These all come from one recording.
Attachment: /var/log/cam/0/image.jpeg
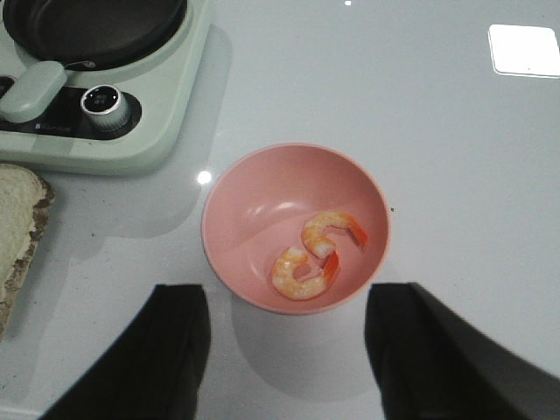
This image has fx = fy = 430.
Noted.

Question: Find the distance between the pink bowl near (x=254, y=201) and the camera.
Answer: 0.349 m

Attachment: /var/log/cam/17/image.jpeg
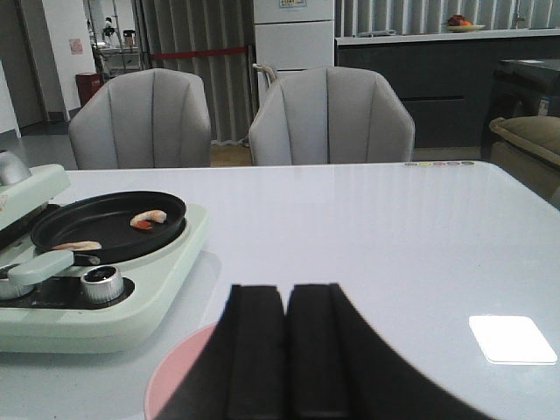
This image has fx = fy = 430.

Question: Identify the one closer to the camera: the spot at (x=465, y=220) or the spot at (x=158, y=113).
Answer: the spot at (x=465, y=220)

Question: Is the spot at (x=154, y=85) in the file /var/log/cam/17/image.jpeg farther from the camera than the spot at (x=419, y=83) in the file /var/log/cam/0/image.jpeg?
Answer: yes

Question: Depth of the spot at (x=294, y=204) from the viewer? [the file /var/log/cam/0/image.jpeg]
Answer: 0.361 m

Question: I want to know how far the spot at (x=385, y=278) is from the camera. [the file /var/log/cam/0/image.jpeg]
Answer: 0.344 m

